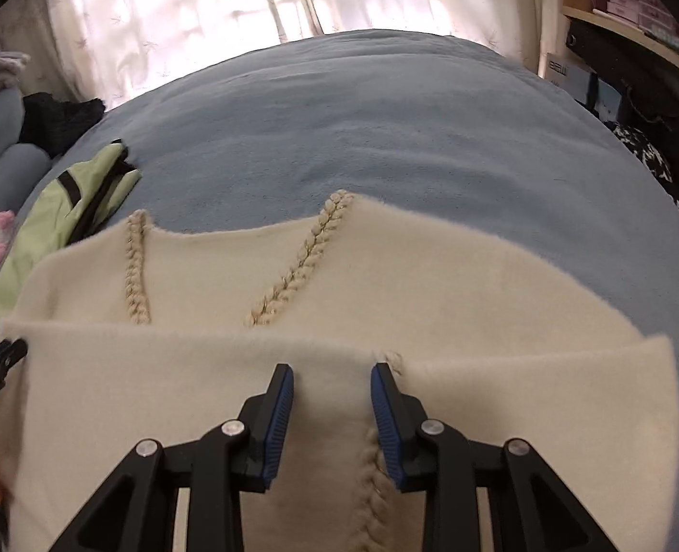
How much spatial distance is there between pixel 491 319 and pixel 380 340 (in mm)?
62

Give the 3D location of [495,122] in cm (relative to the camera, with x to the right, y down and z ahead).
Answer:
(18.9, -19.0, 28.5)

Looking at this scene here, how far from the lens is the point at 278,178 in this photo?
250 millimetres

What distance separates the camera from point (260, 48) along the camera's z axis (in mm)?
805

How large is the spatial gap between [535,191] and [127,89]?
4.527ft

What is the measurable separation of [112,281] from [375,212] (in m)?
0.219

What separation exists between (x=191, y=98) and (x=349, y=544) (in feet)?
2.288

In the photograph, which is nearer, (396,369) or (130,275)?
(396,369)

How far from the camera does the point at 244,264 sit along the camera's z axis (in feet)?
0.621

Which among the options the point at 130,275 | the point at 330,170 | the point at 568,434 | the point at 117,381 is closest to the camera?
the point at 568,434

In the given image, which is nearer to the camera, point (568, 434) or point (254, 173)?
point (568, 434)

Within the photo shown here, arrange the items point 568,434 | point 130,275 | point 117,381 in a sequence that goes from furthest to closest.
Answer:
point 130,275, point 117,381, point 568,434

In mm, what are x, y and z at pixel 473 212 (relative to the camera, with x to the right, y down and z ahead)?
(99, -48, 198)

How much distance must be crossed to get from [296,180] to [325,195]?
3.7cm

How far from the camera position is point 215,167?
28.0 centimetres

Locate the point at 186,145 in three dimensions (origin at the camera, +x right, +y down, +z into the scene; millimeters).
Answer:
(-206, -182, 333)

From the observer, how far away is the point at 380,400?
0.096 meters

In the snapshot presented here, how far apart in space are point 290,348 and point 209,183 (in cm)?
21.4

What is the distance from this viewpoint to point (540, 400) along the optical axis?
4.26 inches

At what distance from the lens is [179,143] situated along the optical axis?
1.120ft

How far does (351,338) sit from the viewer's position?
0.148m

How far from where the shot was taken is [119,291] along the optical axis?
0.612 feet

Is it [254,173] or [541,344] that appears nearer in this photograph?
[541,344]
